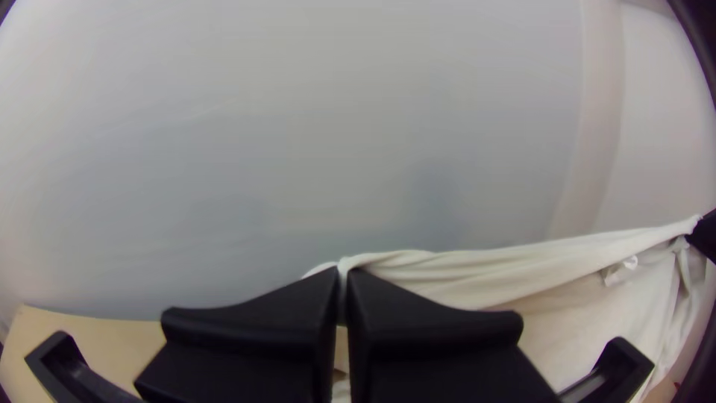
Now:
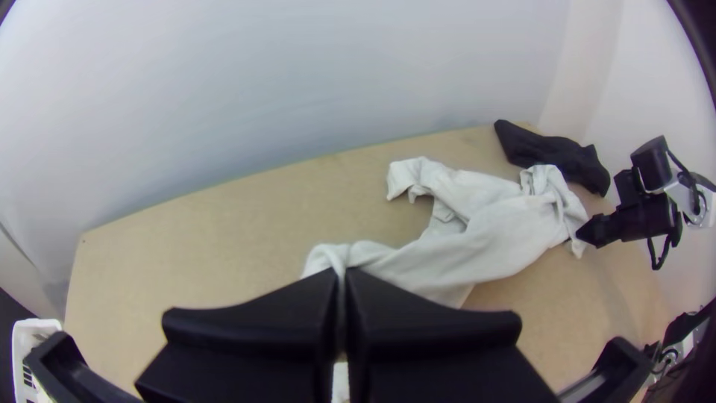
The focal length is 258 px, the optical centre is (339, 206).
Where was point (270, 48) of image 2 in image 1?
[201, 173]
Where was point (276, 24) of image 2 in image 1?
[207, 137]
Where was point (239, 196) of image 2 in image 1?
hidden
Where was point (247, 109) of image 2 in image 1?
[181, 254]
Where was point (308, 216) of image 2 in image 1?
out of view
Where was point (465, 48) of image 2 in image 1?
[500, 159]
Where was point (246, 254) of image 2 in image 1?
out of view
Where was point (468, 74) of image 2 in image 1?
[503, 197]
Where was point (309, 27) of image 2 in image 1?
[256, 142]
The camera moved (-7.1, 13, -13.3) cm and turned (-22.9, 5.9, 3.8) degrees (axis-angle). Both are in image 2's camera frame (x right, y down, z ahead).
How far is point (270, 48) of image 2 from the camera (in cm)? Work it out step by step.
Same point in image 1: (201, 173)
Lens distortion: too large to triangulate
Depth ≈ 33.5 cm
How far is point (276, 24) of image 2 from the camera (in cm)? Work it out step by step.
Same point in image 1: (207, 137)
Lens distortion: too large to triangulate
Depth ≈ 31.0 cm
